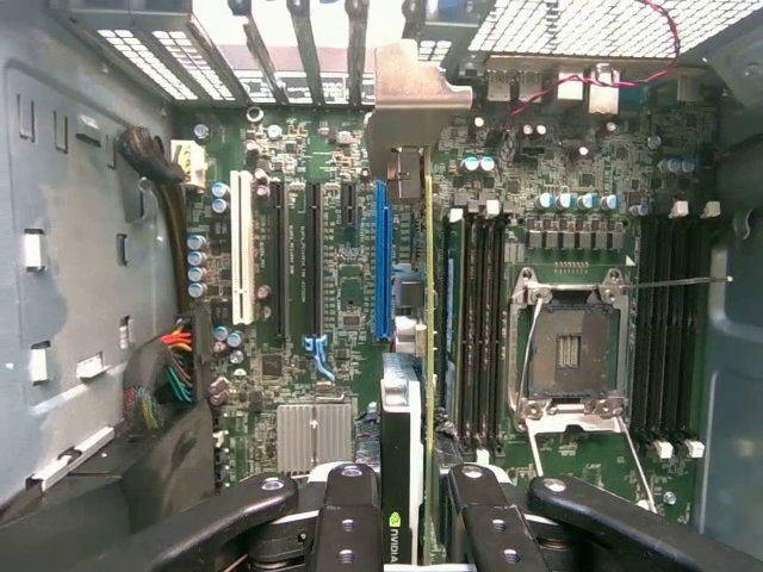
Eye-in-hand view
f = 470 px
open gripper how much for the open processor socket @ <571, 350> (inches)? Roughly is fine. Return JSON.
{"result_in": 3}
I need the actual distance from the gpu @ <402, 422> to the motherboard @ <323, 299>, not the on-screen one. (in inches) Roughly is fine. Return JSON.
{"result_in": 6}
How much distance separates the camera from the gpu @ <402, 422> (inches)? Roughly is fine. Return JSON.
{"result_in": 5}
